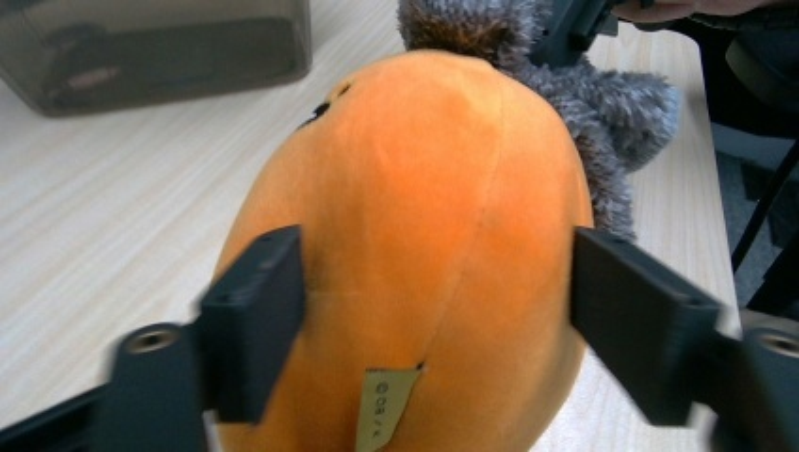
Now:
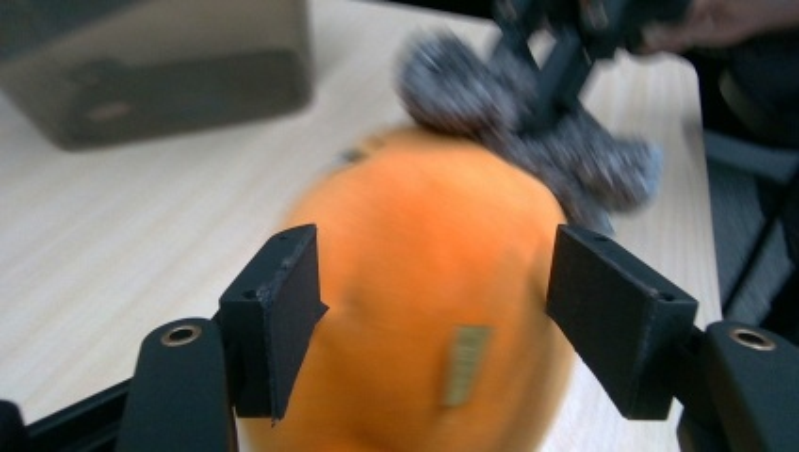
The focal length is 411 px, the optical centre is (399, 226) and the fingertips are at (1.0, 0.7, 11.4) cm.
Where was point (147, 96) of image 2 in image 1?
[136, 62]
